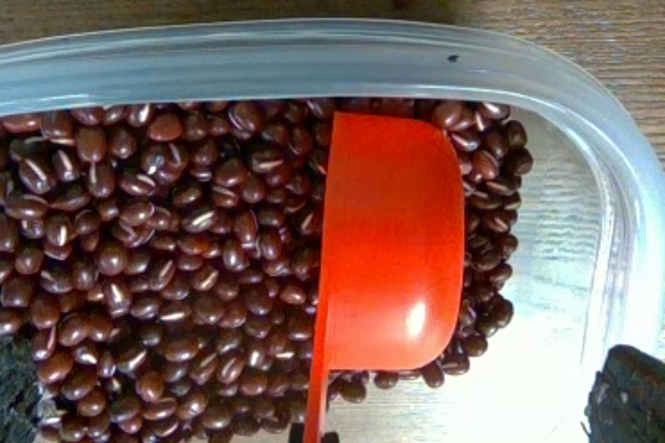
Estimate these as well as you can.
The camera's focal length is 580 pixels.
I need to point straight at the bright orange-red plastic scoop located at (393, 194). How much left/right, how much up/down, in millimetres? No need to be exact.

14mm to the right, then 17mm up

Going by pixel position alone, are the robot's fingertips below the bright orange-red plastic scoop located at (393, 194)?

yes

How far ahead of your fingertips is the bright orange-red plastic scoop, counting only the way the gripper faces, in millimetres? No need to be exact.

approximately 29mm

